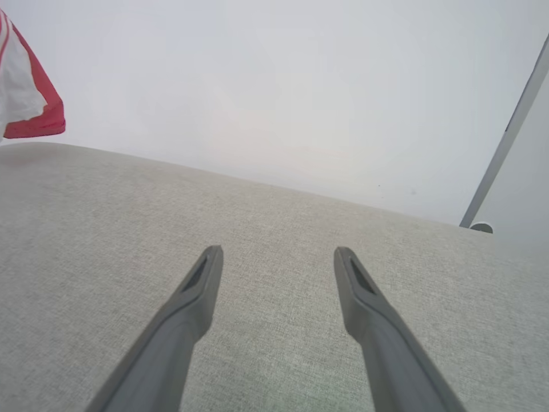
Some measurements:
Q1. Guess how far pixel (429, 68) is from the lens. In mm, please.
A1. 409 mm.

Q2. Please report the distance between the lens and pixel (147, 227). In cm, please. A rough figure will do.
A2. 27 cm.

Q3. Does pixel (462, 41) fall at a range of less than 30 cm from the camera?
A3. Nope.

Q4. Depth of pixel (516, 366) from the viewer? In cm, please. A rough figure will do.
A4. 18 cm.

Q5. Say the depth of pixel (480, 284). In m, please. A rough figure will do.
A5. 0.24 m.

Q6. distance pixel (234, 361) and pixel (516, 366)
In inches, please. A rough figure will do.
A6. 7 in.

